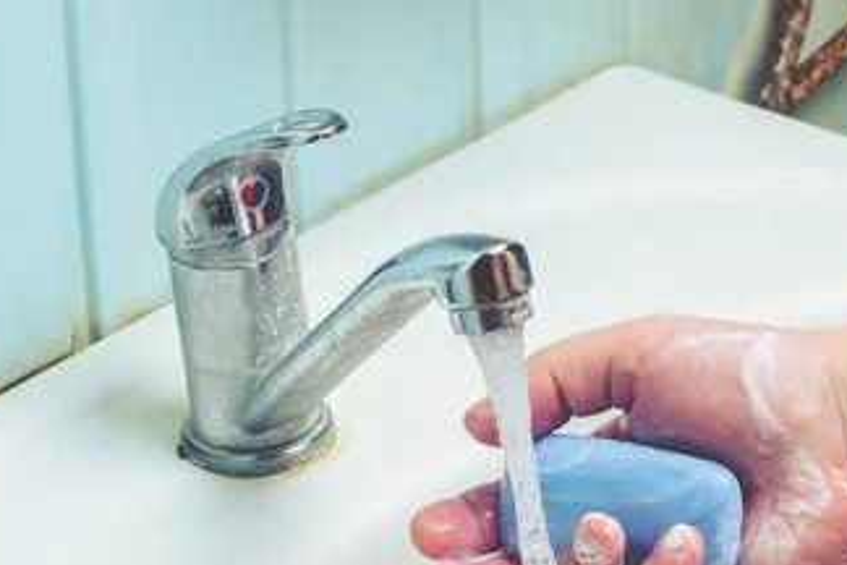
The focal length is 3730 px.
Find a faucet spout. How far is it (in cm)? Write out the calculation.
Location: (388, 309)
Opposite edges: (241, 406), (521, 247)
Size in pixels = √((521 − 241)² + (406 − 247)²) = 322 px
True size ≈ 9.9 cm
Depth = focal length × true size ÷ size in pixels = 3730 × 9.9 ÷ 322 = 114.7 cm
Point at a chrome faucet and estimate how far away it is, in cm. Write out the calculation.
Location: (270, 302)
Opposite edges: (176, 323), (526, 260)
Size in pixels = √((526 − 176)² + (323 − 260)²) = 356 px
True size ≈ 11.6 cm
Depth = focal length × true size ÷ size in pixels = 3730 × 11.6 ÷ 356 = 121.5 cm
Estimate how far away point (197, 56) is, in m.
1.302
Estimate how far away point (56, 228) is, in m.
1.274
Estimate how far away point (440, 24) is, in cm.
141.5
